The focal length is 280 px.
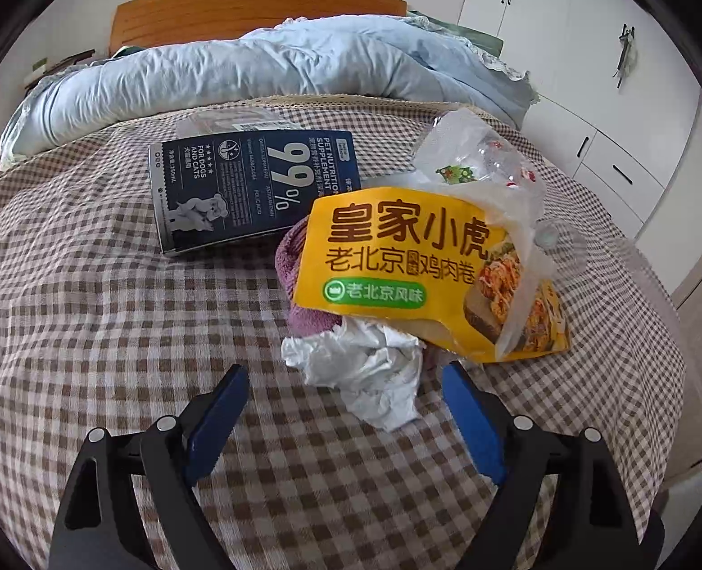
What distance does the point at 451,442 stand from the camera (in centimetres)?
11.6

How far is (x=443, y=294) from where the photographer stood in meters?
0.122

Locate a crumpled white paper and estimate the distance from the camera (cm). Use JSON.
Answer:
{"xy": [366, 373], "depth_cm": 12.2}

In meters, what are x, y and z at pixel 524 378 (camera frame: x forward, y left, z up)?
(0.154, -0.119, -0.062)

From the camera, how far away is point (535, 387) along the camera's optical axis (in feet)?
0.489

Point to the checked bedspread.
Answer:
(100,306)

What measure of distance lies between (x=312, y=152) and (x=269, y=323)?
10.5 cm

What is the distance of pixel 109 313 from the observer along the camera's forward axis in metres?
0.113

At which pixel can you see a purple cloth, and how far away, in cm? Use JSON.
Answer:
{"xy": [294, 256], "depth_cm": 13.0}

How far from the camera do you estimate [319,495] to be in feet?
0.276

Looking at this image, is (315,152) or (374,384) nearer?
(374,384)

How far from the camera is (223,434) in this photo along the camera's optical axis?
0.078 metres

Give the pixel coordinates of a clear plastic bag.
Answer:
[483,171]

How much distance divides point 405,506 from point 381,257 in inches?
4.25

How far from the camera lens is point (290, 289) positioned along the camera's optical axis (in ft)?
0.431

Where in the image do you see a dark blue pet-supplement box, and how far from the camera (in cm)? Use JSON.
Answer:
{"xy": [249, 189], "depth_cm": 13.6}

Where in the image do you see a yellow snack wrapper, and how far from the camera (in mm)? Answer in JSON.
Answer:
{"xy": [393, 261], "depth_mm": 118}

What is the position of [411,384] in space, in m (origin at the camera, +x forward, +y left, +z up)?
(0.131, -0.031, -0.050)

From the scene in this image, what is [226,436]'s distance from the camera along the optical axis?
7.9cm

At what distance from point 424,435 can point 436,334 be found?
1.99 inches

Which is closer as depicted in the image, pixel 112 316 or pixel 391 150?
pixel 112 316

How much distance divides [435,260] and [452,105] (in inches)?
21.74

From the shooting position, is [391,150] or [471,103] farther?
[471,103]
